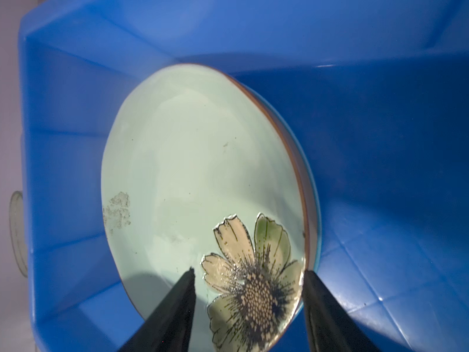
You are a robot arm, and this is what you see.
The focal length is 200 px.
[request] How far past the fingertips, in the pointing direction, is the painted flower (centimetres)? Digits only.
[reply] 2.4
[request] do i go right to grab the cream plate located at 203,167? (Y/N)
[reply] N
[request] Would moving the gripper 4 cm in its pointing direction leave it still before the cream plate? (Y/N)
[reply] Y
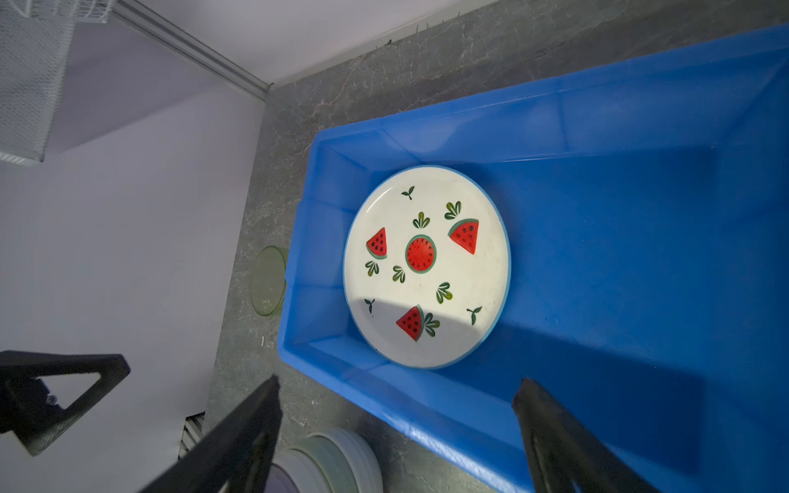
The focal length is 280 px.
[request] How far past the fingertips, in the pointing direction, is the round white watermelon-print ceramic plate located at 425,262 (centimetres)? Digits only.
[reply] 20.0
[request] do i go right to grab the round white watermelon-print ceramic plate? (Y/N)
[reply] Y
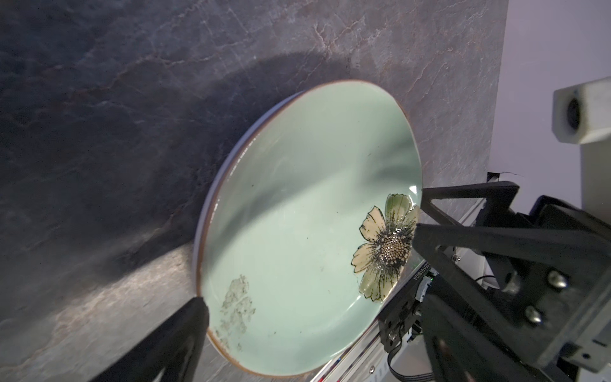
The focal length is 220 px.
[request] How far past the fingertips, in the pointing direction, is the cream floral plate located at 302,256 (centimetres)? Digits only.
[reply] 5.8
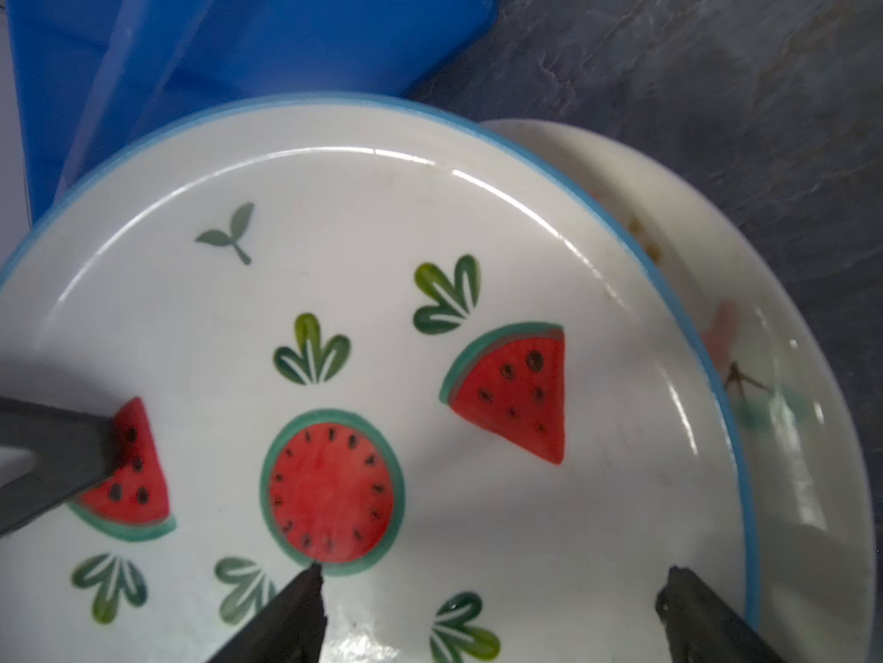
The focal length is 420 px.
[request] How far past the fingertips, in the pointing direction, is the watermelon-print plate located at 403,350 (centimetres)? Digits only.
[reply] 3.5
